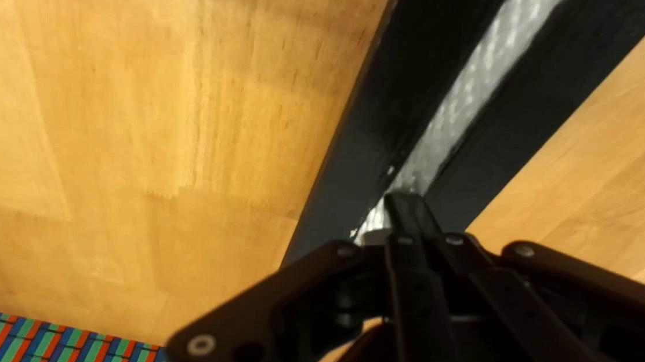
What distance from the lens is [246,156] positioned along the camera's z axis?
248mm

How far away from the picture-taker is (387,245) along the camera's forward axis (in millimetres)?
125

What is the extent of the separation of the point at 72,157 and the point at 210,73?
0.12 meters

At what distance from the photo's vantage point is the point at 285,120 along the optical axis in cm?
22.5

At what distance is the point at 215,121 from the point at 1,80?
0.374 ft

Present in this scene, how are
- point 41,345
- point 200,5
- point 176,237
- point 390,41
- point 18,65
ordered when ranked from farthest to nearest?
point 41,345
point 176,237
point 18,65
point 200,5
point 390,41

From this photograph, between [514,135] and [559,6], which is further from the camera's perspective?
[514,135]

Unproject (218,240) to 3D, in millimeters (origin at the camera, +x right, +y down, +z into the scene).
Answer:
(-76, 44, 316)

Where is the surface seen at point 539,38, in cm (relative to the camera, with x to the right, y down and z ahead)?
(6.2, -4.1, 12.0)

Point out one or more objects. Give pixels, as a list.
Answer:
- rope (479, 77)

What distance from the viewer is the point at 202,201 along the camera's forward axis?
0.28m

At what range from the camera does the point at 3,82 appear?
0.754 ft

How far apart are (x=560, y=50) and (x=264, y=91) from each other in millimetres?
134

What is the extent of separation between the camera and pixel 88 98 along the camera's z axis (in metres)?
0.23

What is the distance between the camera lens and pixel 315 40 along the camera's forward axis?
19.0 centimetres

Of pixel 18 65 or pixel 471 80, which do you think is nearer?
pixel 471 80

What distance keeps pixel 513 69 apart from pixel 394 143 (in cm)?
4.6

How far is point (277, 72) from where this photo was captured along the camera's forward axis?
20.4cm
